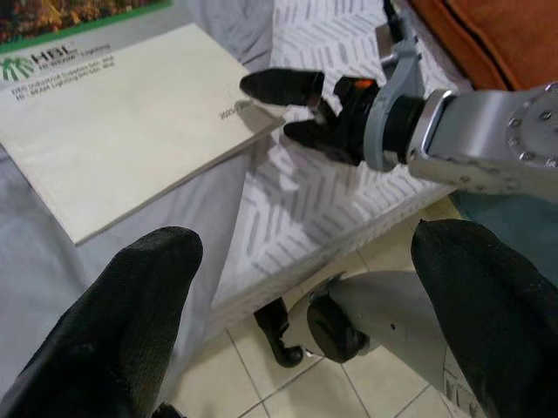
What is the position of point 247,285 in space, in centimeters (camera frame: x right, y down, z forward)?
(-3.2, 6.9, 32.1)

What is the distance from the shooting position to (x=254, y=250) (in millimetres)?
322

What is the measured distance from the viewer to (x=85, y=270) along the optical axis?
0.705 feet

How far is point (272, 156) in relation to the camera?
1.143 feet

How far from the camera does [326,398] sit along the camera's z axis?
74.0cm

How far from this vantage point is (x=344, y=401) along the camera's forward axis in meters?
0.750

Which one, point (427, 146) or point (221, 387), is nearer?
point (427, 146)

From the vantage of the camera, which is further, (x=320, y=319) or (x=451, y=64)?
(x=451, y=64)

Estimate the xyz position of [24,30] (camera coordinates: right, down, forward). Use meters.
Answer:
(-0.211, -0.146, 0.285)

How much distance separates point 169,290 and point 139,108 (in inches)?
9.53

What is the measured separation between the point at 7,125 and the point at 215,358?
57.6cm

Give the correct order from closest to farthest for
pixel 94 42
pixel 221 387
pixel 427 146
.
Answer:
pixel 427 146 → pixel 94 42 → pixel 221 387

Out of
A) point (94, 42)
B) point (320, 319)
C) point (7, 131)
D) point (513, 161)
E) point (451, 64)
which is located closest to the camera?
point (513, 161)

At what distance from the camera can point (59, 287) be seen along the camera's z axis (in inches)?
7.96

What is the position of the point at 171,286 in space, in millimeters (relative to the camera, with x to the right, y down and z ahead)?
(-26, 18, 81)

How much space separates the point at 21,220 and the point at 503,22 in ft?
1.687

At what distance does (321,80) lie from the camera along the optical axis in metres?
0.240

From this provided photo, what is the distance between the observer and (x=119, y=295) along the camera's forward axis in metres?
0.064

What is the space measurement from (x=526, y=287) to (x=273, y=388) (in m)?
0.741

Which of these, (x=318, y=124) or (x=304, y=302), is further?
(x=304, y=302)

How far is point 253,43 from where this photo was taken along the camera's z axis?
0.342 m

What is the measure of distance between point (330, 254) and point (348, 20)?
300mm

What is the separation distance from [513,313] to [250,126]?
26.6 cm
